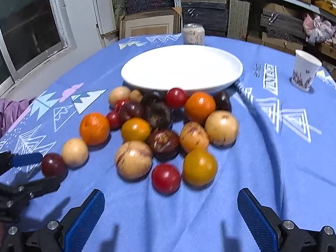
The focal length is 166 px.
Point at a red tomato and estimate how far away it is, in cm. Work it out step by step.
Pixel: (165, 178)
Opposite edges: (166, 163), (166, 194)
Size in pixels = 194 − 163 = 31 px
Real size ≈ 3.2 cm
Depth = focal length × real size / size in pixels = 166 × 3.2 / 31 = 17.1 cm
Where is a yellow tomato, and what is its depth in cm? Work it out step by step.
Pixel: (199, 168)
Opposite edges: (190, 185), (207, 152)
Size in pixels = √((207 − 190)² + (185 − 152)²) = 37 px
Real size ≈ 3.9 cm
Depth = focal length × real size / size in pixels = 166 × 3.9 / 37 = 17.5 cm
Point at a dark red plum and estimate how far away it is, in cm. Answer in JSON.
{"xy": [53, 165], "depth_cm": 17.6}
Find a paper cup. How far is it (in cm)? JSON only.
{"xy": [305, 70], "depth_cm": 24.8}
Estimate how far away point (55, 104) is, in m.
0.341
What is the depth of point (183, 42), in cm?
42.1
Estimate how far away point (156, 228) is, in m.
0.146
